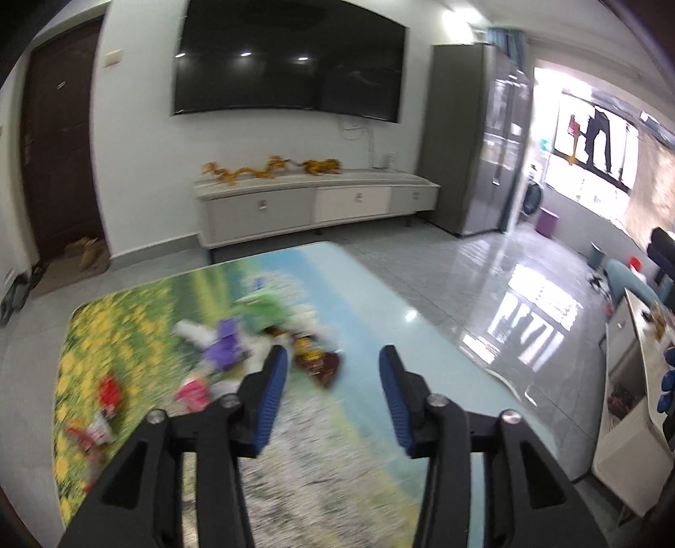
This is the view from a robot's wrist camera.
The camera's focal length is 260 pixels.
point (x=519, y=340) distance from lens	1028 mm.
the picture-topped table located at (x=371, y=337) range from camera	353 mm.
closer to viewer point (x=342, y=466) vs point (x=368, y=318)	Point (x=342, y=466).
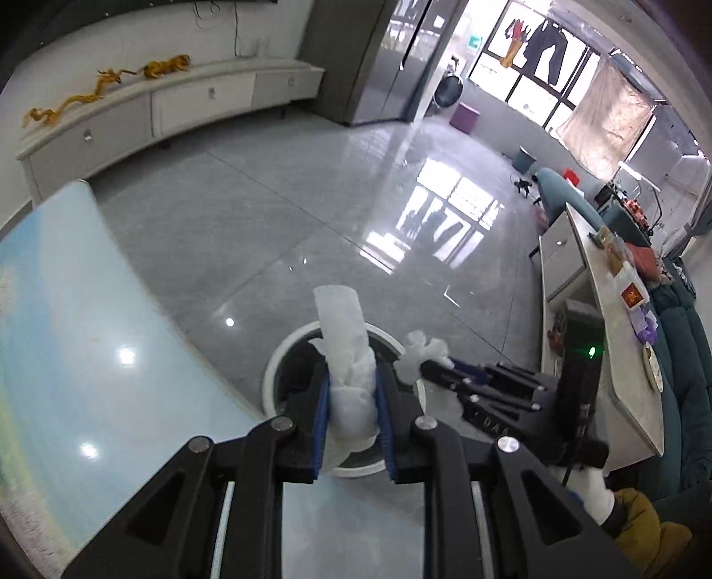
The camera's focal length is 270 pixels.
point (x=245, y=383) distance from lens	591 mm.
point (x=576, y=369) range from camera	125 mm.
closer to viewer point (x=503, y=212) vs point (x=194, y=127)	Point (x=194, y=127).
